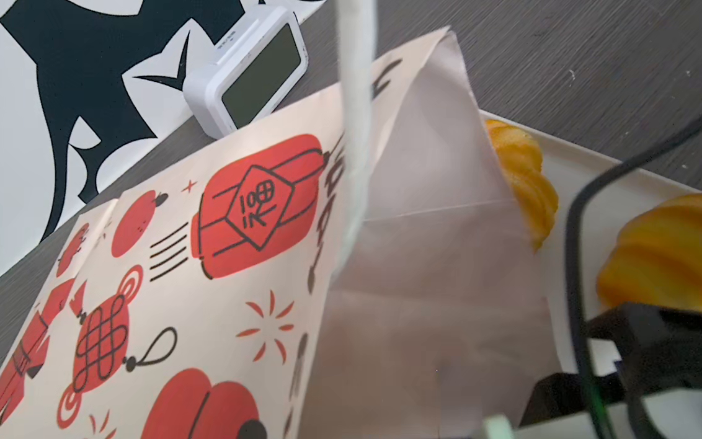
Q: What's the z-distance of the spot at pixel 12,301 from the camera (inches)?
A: Approx. 15.1in.
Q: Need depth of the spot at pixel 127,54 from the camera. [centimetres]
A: Approx. 44.2cm.
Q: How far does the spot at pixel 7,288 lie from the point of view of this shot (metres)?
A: Approx. 0.395m.
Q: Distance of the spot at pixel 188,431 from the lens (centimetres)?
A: Approx. 11.4cm.
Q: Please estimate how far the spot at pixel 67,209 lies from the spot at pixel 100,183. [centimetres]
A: Approx. 5.0cm.
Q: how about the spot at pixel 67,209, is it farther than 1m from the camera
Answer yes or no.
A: No.
